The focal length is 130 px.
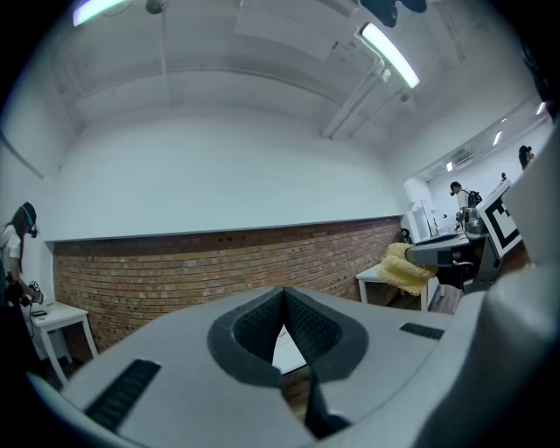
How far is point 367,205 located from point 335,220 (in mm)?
769

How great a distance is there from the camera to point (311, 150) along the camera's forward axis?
1.565m

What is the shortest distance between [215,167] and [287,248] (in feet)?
3.219

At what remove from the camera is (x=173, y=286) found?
0.789m

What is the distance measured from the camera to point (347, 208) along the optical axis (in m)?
1.495

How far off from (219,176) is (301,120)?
1.593 m

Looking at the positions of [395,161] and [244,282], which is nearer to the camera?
[244,282]

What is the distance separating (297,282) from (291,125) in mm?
1944

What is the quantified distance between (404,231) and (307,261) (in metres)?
2.385

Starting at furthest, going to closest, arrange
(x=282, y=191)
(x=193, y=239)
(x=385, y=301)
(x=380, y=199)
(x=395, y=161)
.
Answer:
1. (x=395, y=161)
2. (x=380, y=199)
3. (x=385, y=301)
4. (x=282, y=191)
5. (x=193, y=239)

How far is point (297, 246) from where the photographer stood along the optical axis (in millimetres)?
1265

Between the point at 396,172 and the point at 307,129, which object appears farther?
the point at 396,172

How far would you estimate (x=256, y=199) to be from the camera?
1097 millimetres

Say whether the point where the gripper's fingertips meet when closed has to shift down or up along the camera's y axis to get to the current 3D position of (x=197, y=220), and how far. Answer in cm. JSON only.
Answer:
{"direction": "up", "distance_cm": 7.3}

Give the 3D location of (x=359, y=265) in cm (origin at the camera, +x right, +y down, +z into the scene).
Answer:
(97.5, 54.2, 148.4)

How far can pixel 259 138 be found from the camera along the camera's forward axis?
4.282 ft

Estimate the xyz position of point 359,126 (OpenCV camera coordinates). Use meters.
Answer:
(1.459, -1.818, 1.955)

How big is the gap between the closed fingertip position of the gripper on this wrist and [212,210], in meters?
0.999

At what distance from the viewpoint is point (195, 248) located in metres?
0.939

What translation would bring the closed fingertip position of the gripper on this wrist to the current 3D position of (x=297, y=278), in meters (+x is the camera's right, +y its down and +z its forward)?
(0.134, 0.466, 1.053)

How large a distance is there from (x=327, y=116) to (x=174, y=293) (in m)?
2.919

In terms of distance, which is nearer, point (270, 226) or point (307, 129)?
point (270, 226)

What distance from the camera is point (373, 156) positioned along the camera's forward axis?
2338mm

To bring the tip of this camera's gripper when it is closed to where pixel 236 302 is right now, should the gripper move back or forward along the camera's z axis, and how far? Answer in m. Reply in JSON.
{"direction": "back", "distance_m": 0.030}

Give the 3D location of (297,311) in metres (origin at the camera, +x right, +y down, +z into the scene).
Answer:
(0.012, 0.067, 0.087)

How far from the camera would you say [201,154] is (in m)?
1.020

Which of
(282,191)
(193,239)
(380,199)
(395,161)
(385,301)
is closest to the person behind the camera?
(193,239)
